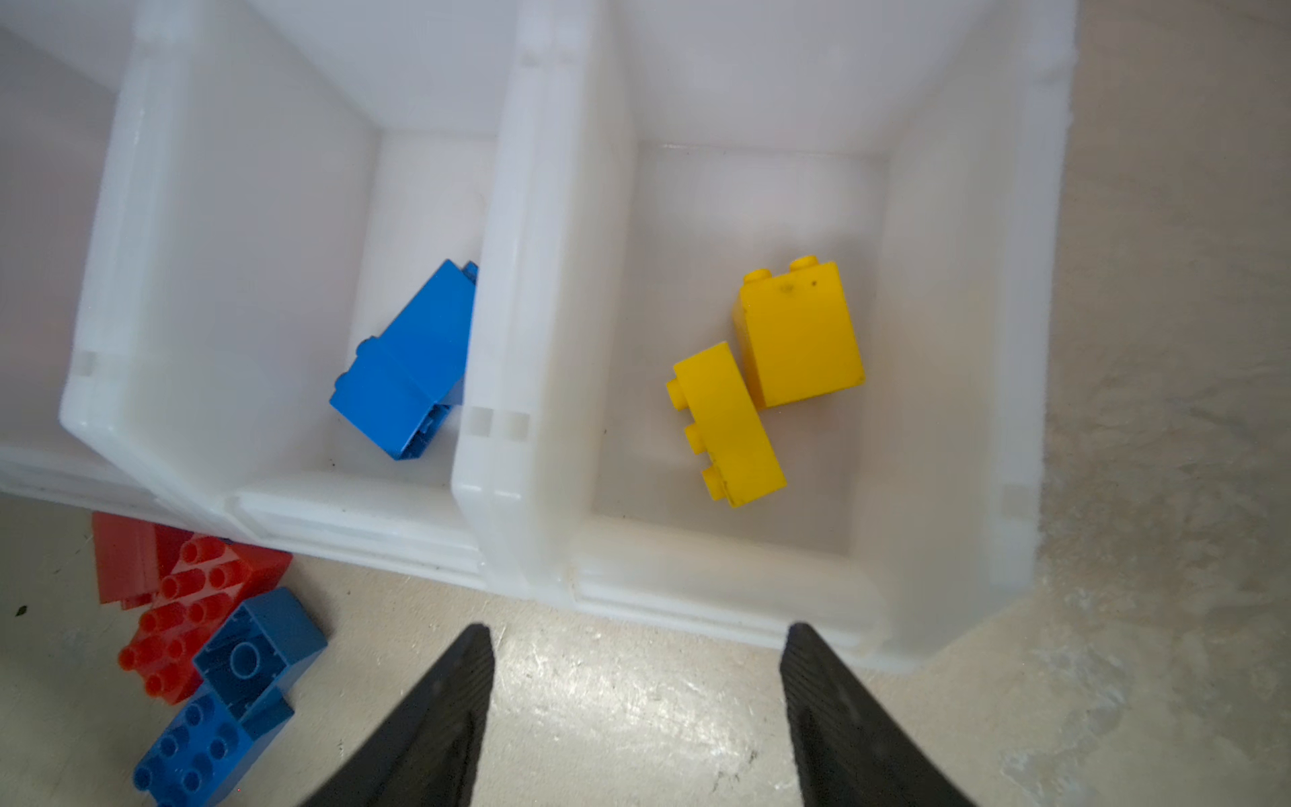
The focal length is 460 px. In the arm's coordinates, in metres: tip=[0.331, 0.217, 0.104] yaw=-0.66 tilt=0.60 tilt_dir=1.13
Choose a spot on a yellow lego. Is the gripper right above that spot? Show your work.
Yellow lego: pixel (728, 432)
Where the gripper would land: (655, 593)
Error right in the image ≈ 0.024 m
Error up in the image ≈ 0.046 m
Image right, in the arm's axes = (cos(yaw), sin(yaw)) = (cos(-0.66), sin(-0.66)) = (0.790, -0.613)
Image up, in the arm's axes = (-sin(yaw), cos(yaw)) = (0.613, 0.790)
Move = error right * image right + error up * image up = 0.024 * (0.790, -0.613) + 0.046 * (0.613, 0.790) = (0.047, 0.022) m
Target = tip + move = (0.331, 0.217) + (0.047, 0.022) = (0.378, 0.239) m
Distance to move = sqrt(0.047^2 + 0.022^2) = 0.052 m
Lined up (within 0.02 m)? 0.052 >= 0.02, so no
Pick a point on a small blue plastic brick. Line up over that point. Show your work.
Small blue plastic brick: pixel (266, 645)
Where the gripper would land: (655, 593)
Error right in the image ≈ -0.162 m
Error up in the image ≈ -0.033 m
Image right, in the arm's axes = (cos(yaw), sin(yaw)) = (cos(-0.66), sin(-0.66)) = (0.790, -0.613)
Image up, in the arm's axes = (-sin(yaw), cos(yaw)) = (0.613, 0.790)
Move = error right * image right + error up * image up = -0.162 * (0.790, -0.613) + (-0.033) * (0.613, 0.790) = (-0.148, 0.073) m
Target = tip + move = (0.331, 0.217) + (-0.148, 0.073) = (0.183, 0.290) m
Distance to move = sqrt((-0.148)^2 + 0.073^2) = 0.165 m
Lined up to begin with (within 0.02 m)? 0.165 >= 0.02, so no
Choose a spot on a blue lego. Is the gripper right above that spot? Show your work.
Blue lego: pixel (195, 763)
Where the gripper would land: (655, 593)
Error right in the image ≈ -0.190 m
Error up in the image ≈ -0.077 m
Image right, in the arm's axes = (cos(yaw), sin(yaw)) = (cos(-0.66), sin(-0.66)) = (0.790, -0.613)
Image up, in the arm's axes = (-sin(yaw), cos(yaw)) = (0.613, 0.790)
Move = error right * image right + error up * image up = -0.190 * (0.790, -0.613) + (-0.077) * (0.613, 0.790) = (-0.197, 0.056) m
Target = tip + move = (0.331, 0.217) + (-0.197, 0.056) = (0.134, 0.273) m
Distance to move = sqrt((-0.197)^2 + 0.056^2) = 0.205 m
Lined up (within 0.02 m)? 0.205 >= 0.02, so no
